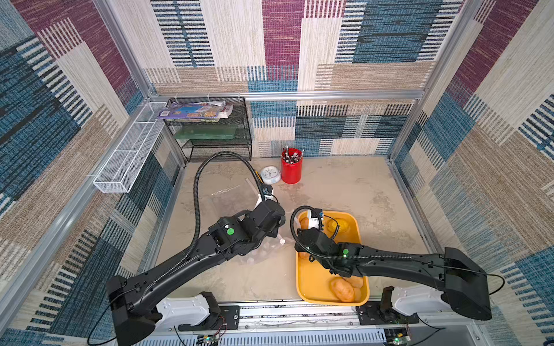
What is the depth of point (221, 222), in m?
0.483
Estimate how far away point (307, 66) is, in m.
0.873
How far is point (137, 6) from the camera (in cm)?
71.4
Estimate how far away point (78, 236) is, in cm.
61.8
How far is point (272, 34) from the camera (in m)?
0.780
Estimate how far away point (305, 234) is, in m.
0.626
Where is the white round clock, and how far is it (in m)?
(269, 175), 1.116 m
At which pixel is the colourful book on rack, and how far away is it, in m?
(204, 111), 0.833 m
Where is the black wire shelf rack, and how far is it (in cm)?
(209, 129), 105.8 cm
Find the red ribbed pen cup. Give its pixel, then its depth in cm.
(291, 170), 110.5 cm
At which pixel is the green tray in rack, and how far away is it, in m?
(194, 131), 1.001 m
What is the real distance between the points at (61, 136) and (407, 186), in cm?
136.9
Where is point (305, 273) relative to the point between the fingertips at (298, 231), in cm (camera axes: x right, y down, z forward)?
3.2, 16.9, 2.3
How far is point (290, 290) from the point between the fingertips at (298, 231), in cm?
21.8
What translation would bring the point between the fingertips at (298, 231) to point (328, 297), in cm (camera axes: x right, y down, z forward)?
10.8, 23.7, -1.6
